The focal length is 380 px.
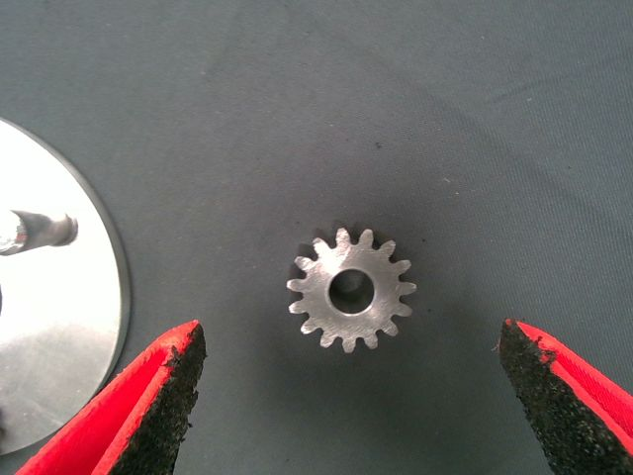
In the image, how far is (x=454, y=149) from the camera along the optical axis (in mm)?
142

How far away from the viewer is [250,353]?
0.501ft

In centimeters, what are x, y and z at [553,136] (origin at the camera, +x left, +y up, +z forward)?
(-8.8, 4.1, 14.2)

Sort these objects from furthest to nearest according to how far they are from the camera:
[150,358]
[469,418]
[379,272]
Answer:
[469,418]
[379,272]
[150,358]

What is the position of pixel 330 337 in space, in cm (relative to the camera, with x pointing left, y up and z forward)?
(-0.4, -3.1, 12.9)

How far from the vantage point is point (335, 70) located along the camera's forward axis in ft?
0.449

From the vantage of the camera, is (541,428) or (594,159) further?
(594,159)

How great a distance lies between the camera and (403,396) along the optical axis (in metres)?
0.158

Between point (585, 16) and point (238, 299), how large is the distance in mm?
164

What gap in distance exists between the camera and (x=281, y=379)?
0.509ft

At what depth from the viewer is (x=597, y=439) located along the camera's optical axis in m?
0.064

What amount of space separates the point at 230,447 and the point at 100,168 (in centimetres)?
12.3

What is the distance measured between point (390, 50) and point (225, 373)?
0.454 ft

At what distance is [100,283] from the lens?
138 millimetres

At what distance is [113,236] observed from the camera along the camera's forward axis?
0.140 m

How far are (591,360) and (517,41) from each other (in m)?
0.131

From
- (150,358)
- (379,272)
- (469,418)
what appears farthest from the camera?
(469,418)

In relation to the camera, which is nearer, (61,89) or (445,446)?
(61,89)

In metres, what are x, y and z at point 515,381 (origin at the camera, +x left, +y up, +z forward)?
(-0.046, -0.032, 0.089)

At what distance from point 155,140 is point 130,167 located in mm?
14

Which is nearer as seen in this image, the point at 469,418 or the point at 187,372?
the point at 187,372

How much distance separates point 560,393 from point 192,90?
5.52 inches

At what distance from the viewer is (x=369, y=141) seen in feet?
0.462
